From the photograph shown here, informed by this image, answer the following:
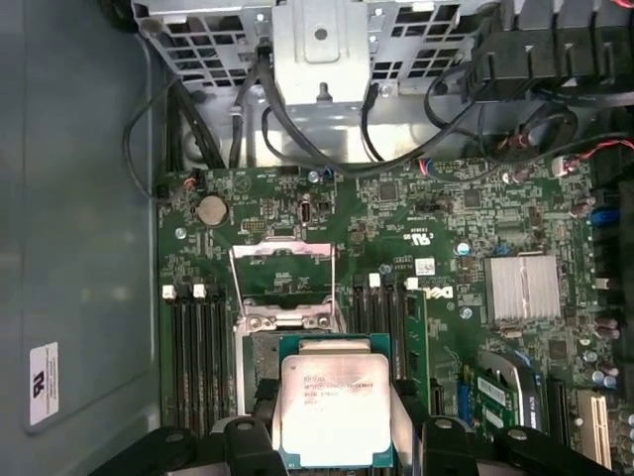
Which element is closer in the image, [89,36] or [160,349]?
[89,36]

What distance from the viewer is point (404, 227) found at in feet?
0.893

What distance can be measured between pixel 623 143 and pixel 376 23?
6.52 inches

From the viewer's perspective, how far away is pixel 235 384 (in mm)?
267

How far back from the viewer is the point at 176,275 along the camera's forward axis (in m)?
0.273

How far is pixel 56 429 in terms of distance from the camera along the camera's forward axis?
16.7 cm

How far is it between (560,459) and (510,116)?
0.249 meters

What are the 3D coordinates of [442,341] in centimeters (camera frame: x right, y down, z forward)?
(8.7, 6.7, 26.7)

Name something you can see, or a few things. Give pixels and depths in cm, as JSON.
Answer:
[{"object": "cpu cover", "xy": [282, 269], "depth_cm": 27.2}, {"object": "finned heatsink", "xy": [525, 288], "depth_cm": 25.8}]

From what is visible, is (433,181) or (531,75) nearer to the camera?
(531,75)

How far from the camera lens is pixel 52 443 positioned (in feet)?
0.538

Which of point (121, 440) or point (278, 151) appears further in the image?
point (278, 151)

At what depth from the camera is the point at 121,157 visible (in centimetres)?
23.4

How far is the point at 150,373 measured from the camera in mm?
258

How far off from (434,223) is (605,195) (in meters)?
0.114

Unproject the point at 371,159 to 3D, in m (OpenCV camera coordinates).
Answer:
(0.042, -0.061, 0.288)

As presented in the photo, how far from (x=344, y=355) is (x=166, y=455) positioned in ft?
0.257

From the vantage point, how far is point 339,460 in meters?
0.153
